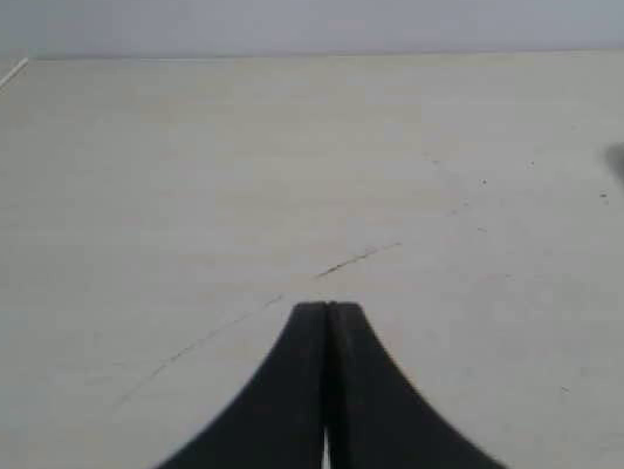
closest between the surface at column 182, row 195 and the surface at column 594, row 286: The surface at column 594, row 286.
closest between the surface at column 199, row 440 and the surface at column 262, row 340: The surface at column 199, row 440.
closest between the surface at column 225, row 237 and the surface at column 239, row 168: The surface at column 225, row 237.
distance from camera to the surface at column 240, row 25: 656 mm.
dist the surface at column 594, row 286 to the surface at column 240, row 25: 479 mm.
